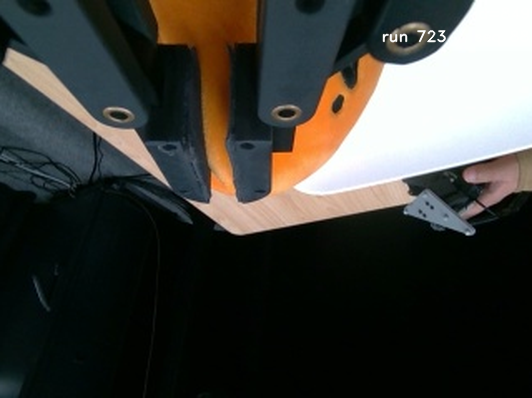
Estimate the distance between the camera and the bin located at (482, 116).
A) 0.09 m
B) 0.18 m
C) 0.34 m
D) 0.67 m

C

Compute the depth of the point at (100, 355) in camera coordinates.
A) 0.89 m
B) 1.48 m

B

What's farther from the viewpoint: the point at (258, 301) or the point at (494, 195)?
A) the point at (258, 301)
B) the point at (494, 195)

A

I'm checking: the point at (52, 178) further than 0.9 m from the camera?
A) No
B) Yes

B

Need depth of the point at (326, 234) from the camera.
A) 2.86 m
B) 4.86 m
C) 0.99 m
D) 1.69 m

D

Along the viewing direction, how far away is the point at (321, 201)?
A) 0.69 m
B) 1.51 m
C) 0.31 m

A

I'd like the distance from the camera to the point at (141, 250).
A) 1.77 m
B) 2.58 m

A

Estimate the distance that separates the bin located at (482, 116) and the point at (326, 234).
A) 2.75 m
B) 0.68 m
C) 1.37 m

C

